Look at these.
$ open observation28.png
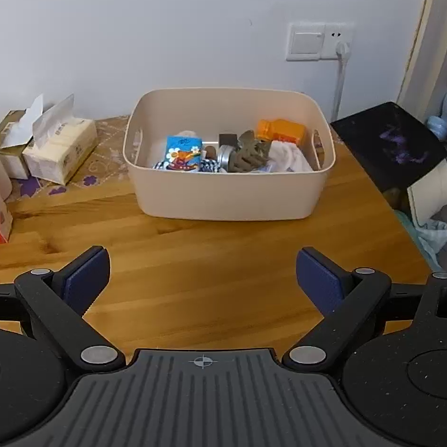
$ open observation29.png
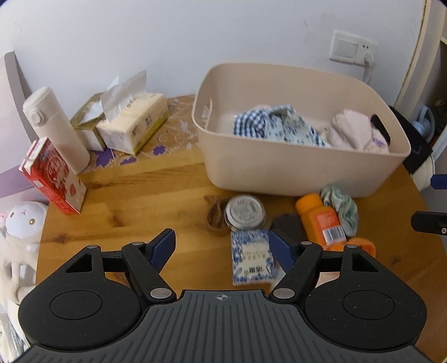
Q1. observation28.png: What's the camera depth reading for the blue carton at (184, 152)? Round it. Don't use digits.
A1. forty-eight centimetres

